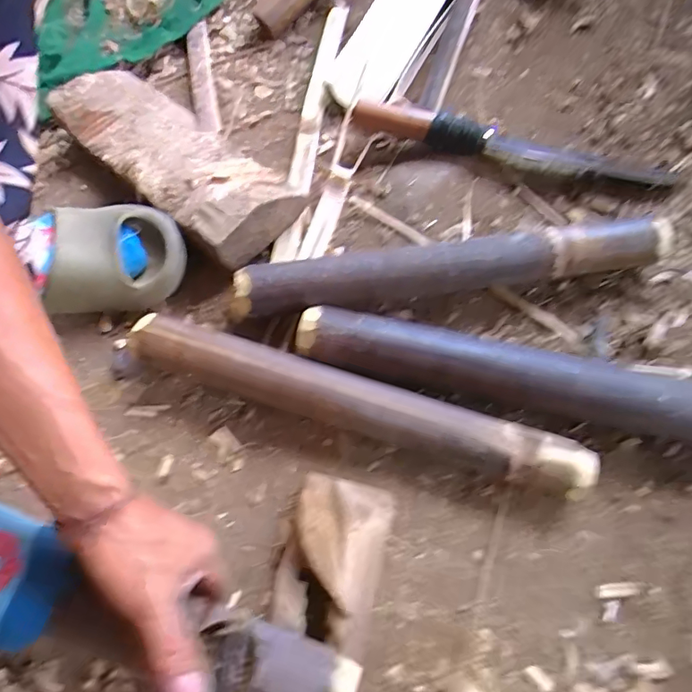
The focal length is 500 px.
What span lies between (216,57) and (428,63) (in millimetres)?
262

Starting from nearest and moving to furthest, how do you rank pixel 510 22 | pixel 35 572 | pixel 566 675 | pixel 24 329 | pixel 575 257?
pixel 24 329 < pixel 35 572 < pixel 566 675 < pixel 575 257 < pixel 510 22

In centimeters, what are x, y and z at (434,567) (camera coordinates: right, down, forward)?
(6.7, 16.9, 38.9)

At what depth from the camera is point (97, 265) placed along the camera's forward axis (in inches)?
17.83

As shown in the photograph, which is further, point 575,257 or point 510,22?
point 510,22

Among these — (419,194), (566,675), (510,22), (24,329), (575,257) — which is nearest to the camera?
(24,329)

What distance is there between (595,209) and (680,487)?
10.64 inches

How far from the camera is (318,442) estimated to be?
430mm

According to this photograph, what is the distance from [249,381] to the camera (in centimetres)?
40.9

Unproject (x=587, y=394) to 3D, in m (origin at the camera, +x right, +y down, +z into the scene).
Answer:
(0.188, 0.038, 0.391)

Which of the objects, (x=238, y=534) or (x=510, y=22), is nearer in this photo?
(x=238, y=534)

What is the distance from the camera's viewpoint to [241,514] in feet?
1.35

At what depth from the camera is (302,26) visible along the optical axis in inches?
25.12

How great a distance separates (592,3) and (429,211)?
38.5 cm

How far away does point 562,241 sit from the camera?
0.44 metres

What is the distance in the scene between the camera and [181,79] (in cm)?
59.6

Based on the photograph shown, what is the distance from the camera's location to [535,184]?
1.699 ft

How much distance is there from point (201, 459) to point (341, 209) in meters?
0.28

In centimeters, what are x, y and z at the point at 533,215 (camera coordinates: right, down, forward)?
(19.2, -13.5, 51.0)

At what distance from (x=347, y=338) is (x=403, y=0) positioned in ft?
1.59

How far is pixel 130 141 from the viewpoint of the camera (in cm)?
50.6

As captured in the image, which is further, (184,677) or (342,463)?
(342,463)

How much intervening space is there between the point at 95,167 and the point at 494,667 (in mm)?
605
